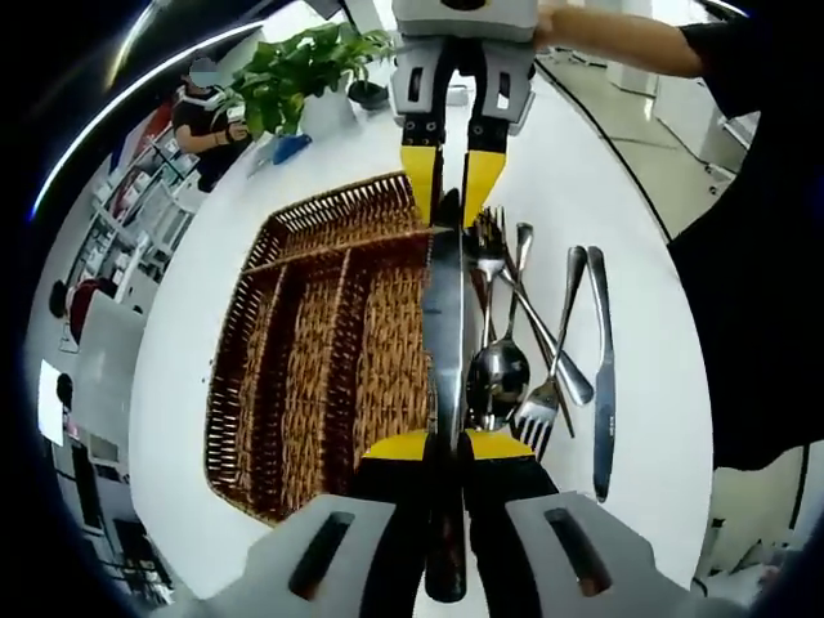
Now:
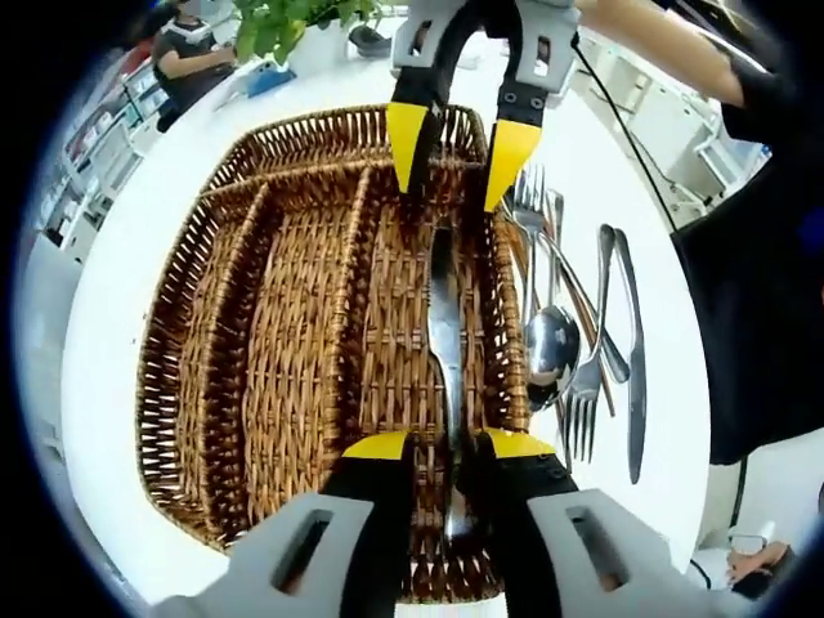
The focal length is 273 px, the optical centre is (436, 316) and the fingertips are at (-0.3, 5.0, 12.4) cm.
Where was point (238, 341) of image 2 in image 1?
[278, 379]
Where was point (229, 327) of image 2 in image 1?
[270, 370]
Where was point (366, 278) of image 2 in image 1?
[357, 333]
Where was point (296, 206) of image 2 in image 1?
[313, 277]
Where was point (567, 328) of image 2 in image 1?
[519, 358]
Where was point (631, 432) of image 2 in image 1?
[596, 452]
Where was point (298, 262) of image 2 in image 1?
[316, 320]
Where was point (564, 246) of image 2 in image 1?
[527, 277]
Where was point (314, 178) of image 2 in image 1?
[318, 258]
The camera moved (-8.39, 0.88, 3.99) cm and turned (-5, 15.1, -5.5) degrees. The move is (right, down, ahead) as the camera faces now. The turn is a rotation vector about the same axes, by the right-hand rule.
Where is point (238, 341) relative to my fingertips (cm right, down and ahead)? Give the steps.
In image 1: (278, 379)
Lens distortion: large, but it has little effect on this depth
Without the rotation = (278, 379) rotated by (5, -15.1, 5.5) degrees = (160, 343)
Parallax in x = 160 - 238 = -78 px
Pixels from centre = 160 - 436 = -276 px
Depth = (focal length * move right - pixels from centre * move ahead) / parallax = (273 * (-8.39) - (-276) * 3.99) / (-78) = (-2290.47 - (-1101.24)) / (-78) = -1189.23 / (-78) = 15.2 cm
Right of the camera ≈ -13.7 cm
Down from the camera ≈ 1.8 cm
From the fingertips = (right, down, depth) - fingertips = (-13.7, 1.8, 15.2) - (-0.3, 5.0, 12.4) = (-13.4, -3.2, 2.8) cm
If I closed now, would that point be between the fingertips? no
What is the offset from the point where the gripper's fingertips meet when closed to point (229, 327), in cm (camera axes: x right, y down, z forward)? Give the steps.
In image 1: (270, 370)
Lens distortion: large, but it has little effect on this depth
Without the rotation = (270, 370) rotated by (5, -15.1, 5.5) degrees = (148, 332)
Parallax in x = 148 - 229 = -81 px
Pixels from centre = 148 - 436 = -288 px
Depth = (focal length * move right - pixels from centre * move ahead) / parallax = (273 * (-8.39) - (-288) * 3.99) / (-81) = (-2290.47 - (-1149.12)) / (-81) = -1141.35 / (-81) = 14.1 cm
Right of the camera ≈ -13.6 cm
Down from the camera ≈ 0.7 cm
From the fingertips = (right, down, depth) - fingertips = (-13.6, 0.7, 14.1) - (-0.3, 5.0, 12.4) = (-13.3, -4.3, 1.7) cm
If I closed now, would that point be between the fingertips? no
